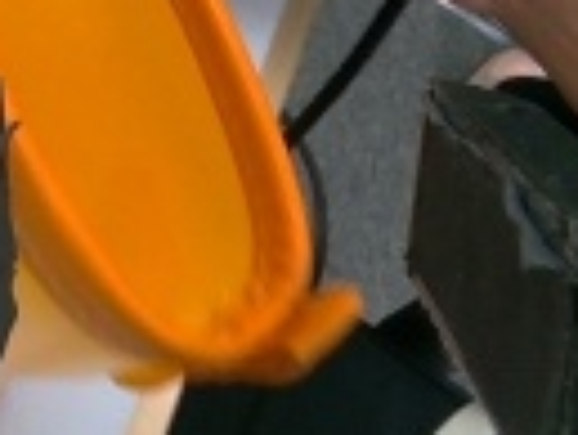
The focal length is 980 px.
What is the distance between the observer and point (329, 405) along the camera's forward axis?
0.457 metres

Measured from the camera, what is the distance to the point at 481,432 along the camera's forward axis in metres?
0.497

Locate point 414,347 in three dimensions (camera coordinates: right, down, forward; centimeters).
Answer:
(6.7, 7.2, 56.0)

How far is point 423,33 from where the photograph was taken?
4.579ft

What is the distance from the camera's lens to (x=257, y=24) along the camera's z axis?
407mm

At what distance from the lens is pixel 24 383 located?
0.313 m

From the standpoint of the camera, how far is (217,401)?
41.7cm

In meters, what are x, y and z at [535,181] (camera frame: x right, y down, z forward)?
(0.022, -0.003, 0.091)

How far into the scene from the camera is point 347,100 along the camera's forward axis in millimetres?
1294

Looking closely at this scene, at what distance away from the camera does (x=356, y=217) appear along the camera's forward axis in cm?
125.0

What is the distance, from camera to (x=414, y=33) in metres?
1.386

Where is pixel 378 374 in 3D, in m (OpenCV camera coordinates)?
(0.042, 0.077, 0.493)
